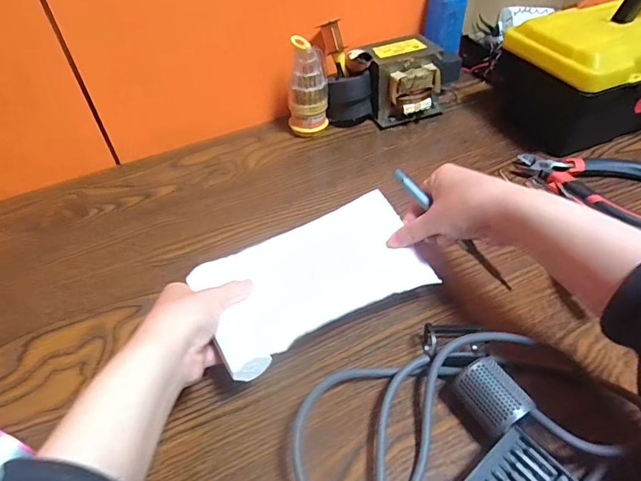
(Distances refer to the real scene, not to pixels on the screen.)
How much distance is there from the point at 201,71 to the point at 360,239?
29.8cm

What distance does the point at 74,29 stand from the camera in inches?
17.46

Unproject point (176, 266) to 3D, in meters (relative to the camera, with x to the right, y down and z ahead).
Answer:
(-0.145, 0.026, 0.439)

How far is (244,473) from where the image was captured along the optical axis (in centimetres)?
31.0

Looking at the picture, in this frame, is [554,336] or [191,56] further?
[191,56]

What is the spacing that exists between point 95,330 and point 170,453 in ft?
0.465

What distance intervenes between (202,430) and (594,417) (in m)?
0.286

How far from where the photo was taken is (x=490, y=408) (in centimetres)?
30.6

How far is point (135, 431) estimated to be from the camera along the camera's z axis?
230 millimetres

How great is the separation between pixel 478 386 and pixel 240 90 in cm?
43.4

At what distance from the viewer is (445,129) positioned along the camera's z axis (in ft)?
1.908

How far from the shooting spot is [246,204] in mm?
496

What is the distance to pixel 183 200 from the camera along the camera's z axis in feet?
1.650

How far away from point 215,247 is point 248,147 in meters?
0.172

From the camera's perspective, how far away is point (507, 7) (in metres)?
0.648

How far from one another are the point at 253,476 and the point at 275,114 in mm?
441

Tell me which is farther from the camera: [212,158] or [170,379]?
[212,158]

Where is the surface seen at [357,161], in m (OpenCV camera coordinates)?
(0.045, -0.098, 0.549)

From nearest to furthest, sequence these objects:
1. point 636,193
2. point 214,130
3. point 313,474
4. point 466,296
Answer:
point 313,474
point 466,296
point 636,193
point 214,130

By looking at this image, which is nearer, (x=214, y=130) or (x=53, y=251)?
(x=53, y=251)

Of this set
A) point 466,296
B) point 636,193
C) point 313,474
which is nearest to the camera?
point 313,474

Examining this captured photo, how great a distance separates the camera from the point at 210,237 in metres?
0.465

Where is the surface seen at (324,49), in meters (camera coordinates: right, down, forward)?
(0.005, -0.241, 0.556)
